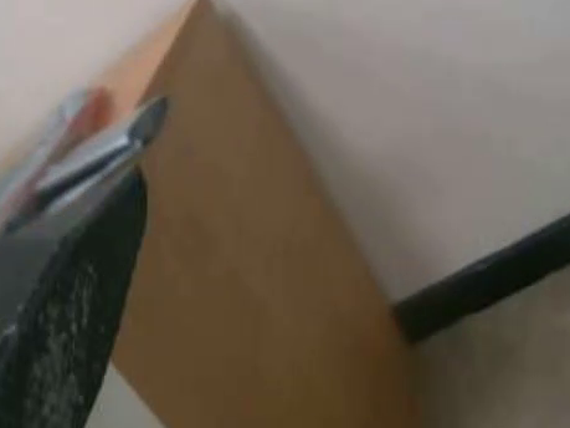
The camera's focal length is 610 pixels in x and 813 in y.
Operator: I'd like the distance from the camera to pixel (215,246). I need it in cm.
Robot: 52.4 cm
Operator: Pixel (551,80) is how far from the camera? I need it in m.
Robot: 0.618 m
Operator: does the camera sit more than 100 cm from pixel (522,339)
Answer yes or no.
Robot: No
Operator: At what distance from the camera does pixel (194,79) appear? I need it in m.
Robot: 0.569 m
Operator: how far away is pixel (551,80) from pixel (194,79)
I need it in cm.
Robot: 37.3 cm
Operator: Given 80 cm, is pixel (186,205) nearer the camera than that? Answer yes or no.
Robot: Yes
